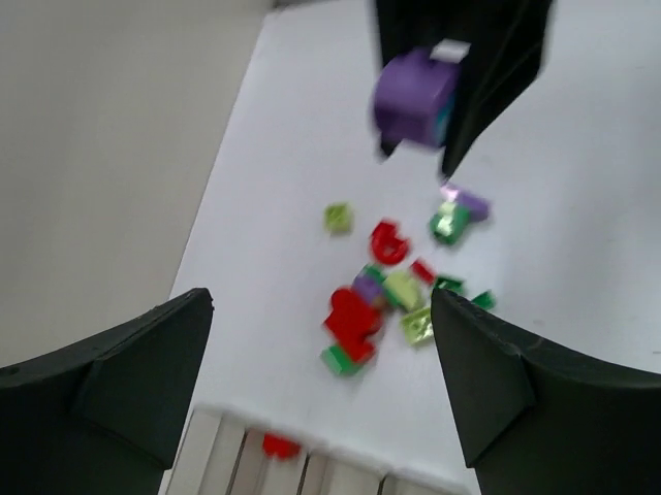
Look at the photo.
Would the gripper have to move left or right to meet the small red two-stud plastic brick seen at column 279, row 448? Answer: left
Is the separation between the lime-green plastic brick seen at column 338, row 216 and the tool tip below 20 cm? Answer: no
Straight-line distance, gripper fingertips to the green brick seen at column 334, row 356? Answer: 32.0 cm
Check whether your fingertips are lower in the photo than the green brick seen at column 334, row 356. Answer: no
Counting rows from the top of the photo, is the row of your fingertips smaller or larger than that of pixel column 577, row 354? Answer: smaller
